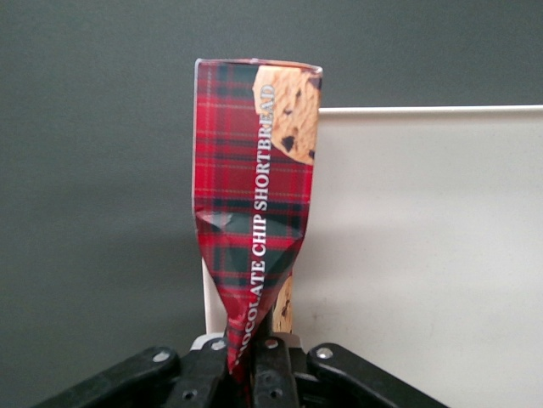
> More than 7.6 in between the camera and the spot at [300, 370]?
Nope
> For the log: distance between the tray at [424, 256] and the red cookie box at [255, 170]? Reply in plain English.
approx 5.2 in
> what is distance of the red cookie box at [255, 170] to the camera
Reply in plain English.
Around 3.8 in.
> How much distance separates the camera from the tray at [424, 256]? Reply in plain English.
Roughly 7.3 in.
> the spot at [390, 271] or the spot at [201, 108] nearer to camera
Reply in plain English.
That's the spot at [201, 108].
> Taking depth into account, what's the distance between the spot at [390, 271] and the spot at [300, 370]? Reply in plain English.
3.9 in or so.
